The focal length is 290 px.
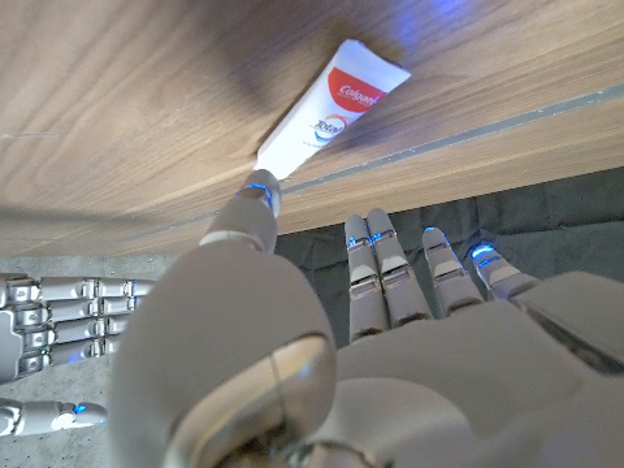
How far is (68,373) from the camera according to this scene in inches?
25.96

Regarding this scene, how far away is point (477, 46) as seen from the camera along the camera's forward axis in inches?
4.92

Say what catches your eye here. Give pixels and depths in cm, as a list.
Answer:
- toothpaste (332, 104): 13.7 cm

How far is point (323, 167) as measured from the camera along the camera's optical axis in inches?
10.00

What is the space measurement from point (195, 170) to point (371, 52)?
0.171 m

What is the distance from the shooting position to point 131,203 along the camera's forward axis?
1.046 ft

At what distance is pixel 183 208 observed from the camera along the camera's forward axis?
358mm

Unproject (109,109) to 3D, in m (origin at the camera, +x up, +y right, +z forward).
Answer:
(0.056, -0.100, 0.156)

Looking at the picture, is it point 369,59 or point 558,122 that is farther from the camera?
point 558,122

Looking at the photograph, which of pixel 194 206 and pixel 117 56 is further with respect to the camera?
pixel 194 206

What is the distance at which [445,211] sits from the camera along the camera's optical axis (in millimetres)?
543

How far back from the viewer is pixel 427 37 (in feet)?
0.389

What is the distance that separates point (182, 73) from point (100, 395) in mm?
816

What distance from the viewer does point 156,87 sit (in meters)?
0.141

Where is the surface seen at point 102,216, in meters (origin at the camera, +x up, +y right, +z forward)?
(0.017, -0.240, 0.357)

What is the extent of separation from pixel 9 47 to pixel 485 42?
0.602 ft

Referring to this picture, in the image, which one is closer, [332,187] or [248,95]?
[248,95]

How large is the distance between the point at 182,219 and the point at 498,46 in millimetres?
384
